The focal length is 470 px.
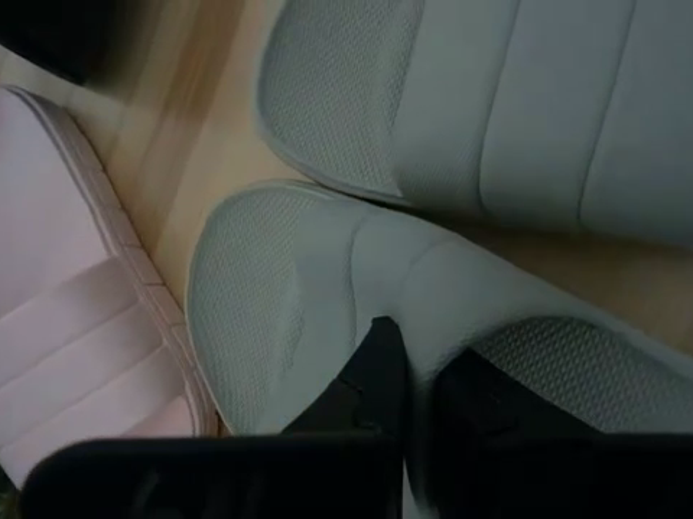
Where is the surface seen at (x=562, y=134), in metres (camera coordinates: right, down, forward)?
(0.067, -0.039, 0.142)

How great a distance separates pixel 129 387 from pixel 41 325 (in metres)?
0.04

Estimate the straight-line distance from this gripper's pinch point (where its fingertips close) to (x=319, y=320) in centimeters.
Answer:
5.8

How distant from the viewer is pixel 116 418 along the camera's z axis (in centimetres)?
20.8

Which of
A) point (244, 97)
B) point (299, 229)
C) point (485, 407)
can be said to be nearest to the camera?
point (485, 407)

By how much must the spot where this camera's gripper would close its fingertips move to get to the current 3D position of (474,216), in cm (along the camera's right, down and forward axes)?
(3.2, -3.6, 6.2)

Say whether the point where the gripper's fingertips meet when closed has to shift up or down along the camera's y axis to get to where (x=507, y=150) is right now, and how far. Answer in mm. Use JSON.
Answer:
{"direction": "up", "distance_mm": 55}

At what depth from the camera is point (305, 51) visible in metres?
0.17

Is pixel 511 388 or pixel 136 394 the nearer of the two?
pixel 511 388

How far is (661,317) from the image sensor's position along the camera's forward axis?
0.603 ft

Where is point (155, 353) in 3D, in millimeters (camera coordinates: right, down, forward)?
(-88, 44, 218)

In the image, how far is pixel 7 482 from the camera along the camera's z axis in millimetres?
232

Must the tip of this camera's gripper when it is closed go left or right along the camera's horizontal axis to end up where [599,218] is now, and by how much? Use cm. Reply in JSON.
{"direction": "right", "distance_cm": 6.8}

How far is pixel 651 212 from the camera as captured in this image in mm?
141

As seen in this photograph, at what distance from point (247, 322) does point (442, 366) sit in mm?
122

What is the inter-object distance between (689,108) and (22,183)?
0.29 m

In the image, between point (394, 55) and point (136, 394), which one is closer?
point (394, 55)

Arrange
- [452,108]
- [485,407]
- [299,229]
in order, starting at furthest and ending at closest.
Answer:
[299,229] > [452,108] > [485,407]

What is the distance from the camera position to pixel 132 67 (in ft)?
0.86

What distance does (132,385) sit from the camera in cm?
20.8

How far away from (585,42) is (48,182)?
9.85 inches

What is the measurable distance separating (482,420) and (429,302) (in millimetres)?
34

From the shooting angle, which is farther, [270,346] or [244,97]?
[244,97]

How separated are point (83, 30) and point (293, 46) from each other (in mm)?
118

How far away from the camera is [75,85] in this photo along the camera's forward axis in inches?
10.78

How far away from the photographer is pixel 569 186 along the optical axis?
0.14m

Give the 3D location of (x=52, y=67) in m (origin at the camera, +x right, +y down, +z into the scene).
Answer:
(-0.155, -0.102, 0.252)
